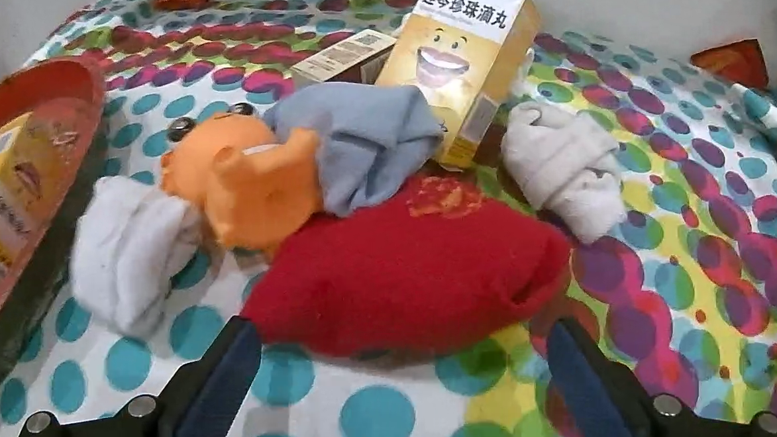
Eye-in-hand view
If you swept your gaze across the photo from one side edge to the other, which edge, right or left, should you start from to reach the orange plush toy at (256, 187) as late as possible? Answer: right
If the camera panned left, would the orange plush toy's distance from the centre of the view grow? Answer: no
